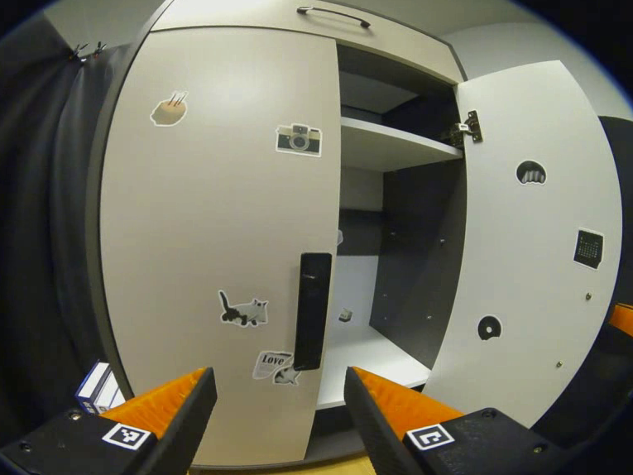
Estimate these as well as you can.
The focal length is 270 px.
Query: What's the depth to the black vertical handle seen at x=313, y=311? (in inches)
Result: 9.4 inches
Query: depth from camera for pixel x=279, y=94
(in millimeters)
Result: 245 millimeters
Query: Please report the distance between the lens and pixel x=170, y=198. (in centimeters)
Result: 22.1 centimeters
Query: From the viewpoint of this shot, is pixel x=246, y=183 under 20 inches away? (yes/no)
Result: yes
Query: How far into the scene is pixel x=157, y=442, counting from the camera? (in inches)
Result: 2.0 inches
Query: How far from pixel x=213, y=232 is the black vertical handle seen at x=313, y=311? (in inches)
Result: 5.0 inches
